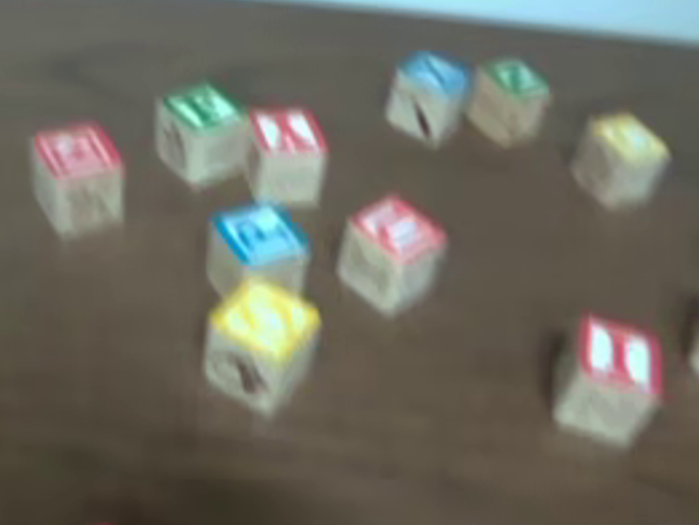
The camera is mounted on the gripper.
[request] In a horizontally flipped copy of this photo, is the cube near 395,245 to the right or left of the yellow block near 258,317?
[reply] left
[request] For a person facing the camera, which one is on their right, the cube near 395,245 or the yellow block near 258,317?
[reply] the yellow block
